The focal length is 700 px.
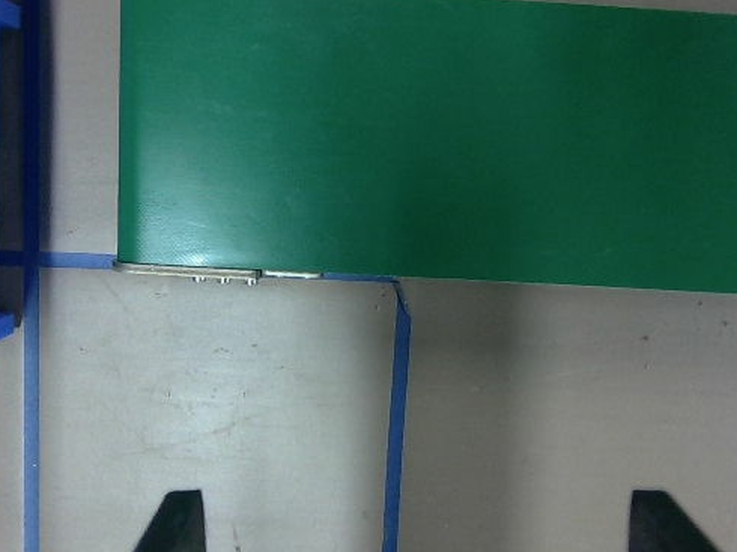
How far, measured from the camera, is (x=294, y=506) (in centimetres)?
47.4

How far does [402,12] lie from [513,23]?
0.06 metres

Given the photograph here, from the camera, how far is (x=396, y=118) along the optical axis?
367 mm

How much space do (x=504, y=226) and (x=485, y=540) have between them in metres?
0.23

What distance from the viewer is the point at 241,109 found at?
1.201 feet

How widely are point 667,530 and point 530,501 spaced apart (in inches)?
14.47

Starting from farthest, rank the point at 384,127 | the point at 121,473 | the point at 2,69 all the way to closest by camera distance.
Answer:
the point at 121,473 > the point at 2,69 > the point at 384,127

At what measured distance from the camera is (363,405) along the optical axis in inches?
18.28

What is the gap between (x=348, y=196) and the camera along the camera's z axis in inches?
14.70

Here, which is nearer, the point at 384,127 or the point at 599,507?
the point at 384,127

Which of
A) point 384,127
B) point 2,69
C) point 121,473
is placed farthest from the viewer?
point 121,473

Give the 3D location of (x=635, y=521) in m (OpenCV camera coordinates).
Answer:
(0.055, 0.050, 0.145)

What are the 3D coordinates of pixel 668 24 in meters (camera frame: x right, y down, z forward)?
(0.158, -0.132, 0.360)

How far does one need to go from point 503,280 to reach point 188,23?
216 millimetres

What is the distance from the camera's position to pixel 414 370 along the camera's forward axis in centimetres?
46.1

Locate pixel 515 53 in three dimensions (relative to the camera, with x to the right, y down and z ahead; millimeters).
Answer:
(77, -117, 362)

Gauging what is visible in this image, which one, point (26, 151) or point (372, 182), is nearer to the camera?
point (372, 182)

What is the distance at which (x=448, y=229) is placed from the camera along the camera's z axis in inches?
14.82

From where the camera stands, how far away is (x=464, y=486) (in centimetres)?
47.5

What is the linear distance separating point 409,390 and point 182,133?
0.22m

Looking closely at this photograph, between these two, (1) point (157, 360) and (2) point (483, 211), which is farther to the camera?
(1) point (157, 360)

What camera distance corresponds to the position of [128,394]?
461mm

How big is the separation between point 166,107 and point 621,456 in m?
0.37
